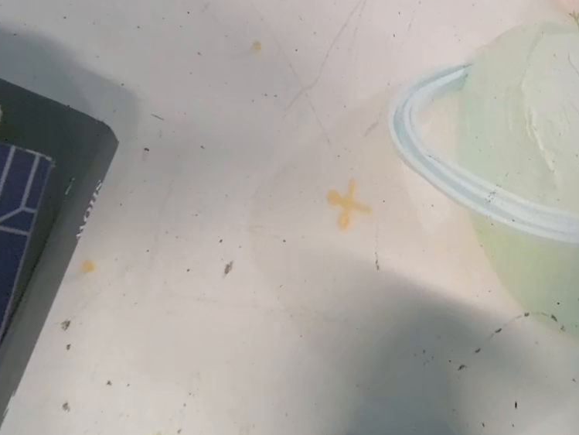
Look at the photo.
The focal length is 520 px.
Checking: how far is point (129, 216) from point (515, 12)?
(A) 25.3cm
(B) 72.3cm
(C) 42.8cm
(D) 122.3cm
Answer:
(A)
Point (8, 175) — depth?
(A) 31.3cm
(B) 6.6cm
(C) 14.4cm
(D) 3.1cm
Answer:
(C)
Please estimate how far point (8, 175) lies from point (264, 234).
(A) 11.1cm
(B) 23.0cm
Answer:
(A)
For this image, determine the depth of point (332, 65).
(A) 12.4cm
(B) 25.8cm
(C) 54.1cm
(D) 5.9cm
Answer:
(B)
